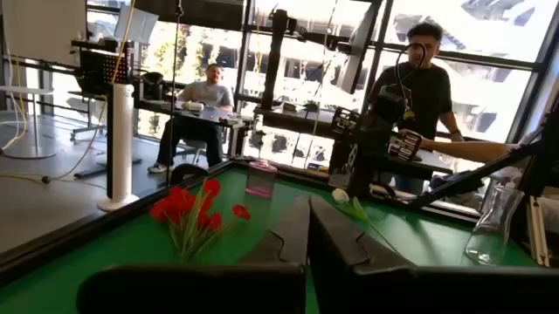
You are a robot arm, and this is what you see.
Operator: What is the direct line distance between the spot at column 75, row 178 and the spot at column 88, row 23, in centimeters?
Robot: 210.7 centimeters
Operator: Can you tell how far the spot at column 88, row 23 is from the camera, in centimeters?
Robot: 341.3 centimeters
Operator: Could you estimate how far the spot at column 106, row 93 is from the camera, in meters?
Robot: 2.064 meters
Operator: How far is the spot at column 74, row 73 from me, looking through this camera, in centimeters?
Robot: 220.0 centimeters
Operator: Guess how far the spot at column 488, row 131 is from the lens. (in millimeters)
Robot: 3077 millimeters
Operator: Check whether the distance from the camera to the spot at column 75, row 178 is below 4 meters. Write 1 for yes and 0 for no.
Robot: 1
